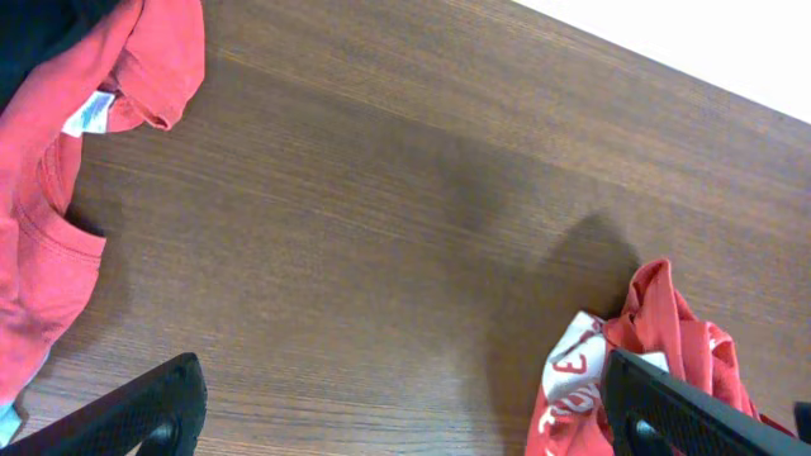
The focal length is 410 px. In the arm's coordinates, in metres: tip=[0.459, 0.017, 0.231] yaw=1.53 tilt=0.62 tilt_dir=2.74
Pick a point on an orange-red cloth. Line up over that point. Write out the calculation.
Orange-red cloth: at (657, 329)
Going straight down, the gripper lands at: (330, 305)
Offset right in the image: about 0.257 m
Offset up in the image: about -0.017 m
Image right, in the arm's axes = (cos(yaw), sin(yaw)) = (cos(1.53), sin(1.53)) = (0.041, 0.999)
Image up, in the arm's axes = (-sin(yaw), cos(yaw)) = (-0.999, 0.041)
Move = offset right * image right + offset up * image up = 0.257 * (0.041, 0.999) + (-0.017) * (-0.999, 0.041) = (0.028, 0.256) m
Goal = tip + move = (0.459, 0.017) + (0.028, 0.256) = (0.487, 0.273) m
Length of the move = sqrt(0.028^2 + 0.256^2) = 0.258 m
Lined up to begin with (within 0.02 m)? 0.258 >= 0.02, so no
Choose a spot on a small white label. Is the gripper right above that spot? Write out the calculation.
Small white label: at (89, 119)
Going straight down, the gripper lands at: (330, 305)
Offset right in the image: about -0.173 m
Offset up in the image: about 0.131 m
Image right, in the arm's axes = (cos(yaw), sin(yaw)) = (cos(1.53), sin(1.53)) = (0.041, 0.999)
Image up, in the arm's axes = (-sin(yaw), cos(yaw)) = (-0.999, 0.041)
Move = offset right * image right + offset up * image up = -0.173 * (0.041, 0.999) + 0.131 * (-0.999, 0.041) = (-0.138, -0.167) m
Goal = tip + move = (0.459, 0.017) + (-0.138, -0.167) = (0.321, -0.150) m
Length of the move = sqrt((-0.138)^2 + (-0.167)^2) = 0.217 m
Lined up (within 0.02 m)? 0.217 >= 0.02, so no
